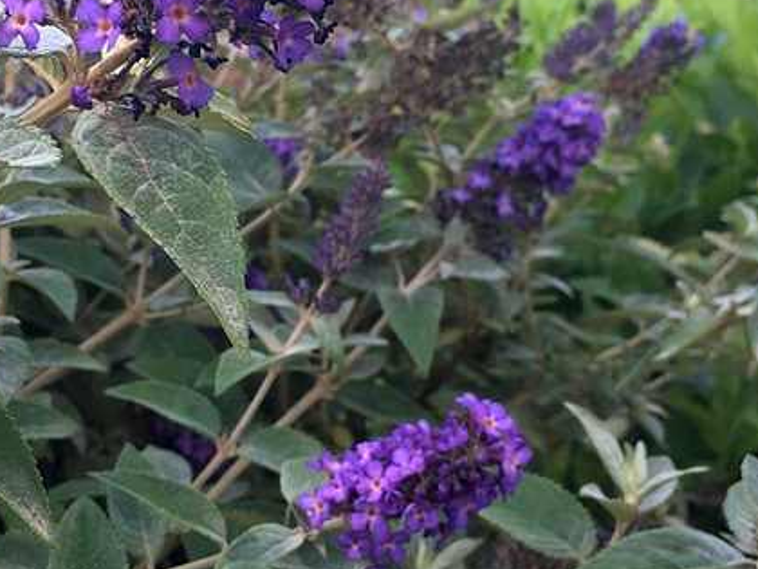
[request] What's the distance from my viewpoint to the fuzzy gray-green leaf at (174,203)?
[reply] 41.2 cm.
